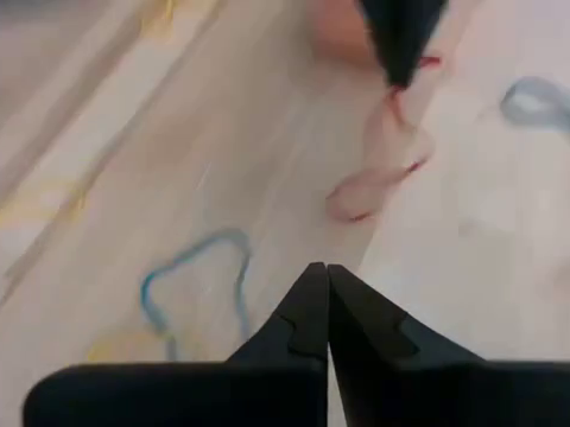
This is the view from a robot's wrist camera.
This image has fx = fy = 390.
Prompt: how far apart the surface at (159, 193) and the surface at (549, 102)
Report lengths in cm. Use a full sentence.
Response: The real-world distance between the surface at (159, 193) and the surface at (549, 102) is approximately 28.1 cm.

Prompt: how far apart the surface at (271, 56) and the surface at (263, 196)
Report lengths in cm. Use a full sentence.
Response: The real-world distance between the surface at (271, 56) and the surface at (263, 196) is approximately 12.1 cm.

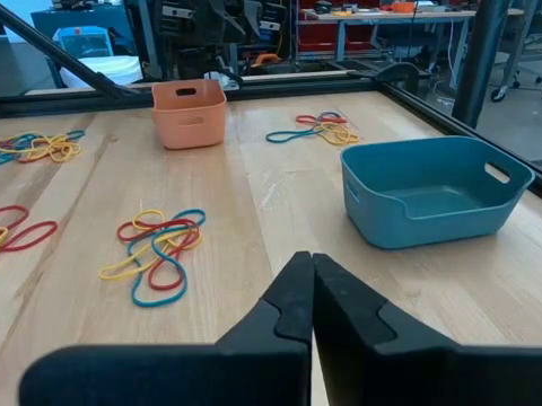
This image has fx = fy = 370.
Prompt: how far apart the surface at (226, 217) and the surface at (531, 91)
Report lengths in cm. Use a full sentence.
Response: The real-world distance between the surface at (226, 217) and the surface at (531, 91) is approximately 457.2 cm.

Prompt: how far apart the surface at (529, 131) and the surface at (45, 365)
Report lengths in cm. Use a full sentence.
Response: The real-world distance between the surface at (529, 131) and the surface at (45, 365) is approximately 362.3 cm.

